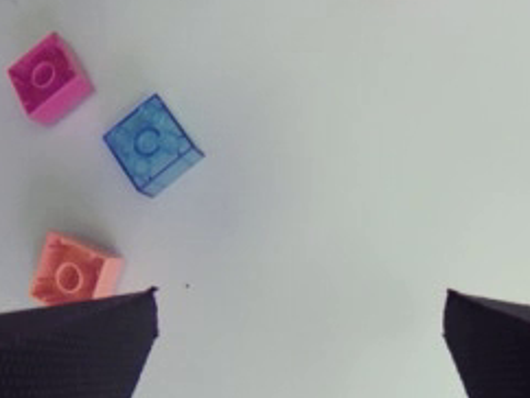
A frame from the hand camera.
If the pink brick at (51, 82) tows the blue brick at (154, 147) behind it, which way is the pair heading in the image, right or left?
Left.
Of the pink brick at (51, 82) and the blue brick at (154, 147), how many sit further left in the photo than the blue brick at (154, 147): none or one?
One.
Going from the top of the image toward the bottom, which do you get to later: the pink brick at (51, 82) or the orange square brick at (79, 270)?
The orange square brick.
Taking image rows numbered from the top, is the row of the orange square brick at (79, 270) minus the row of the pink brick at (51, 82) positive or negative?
Positive.
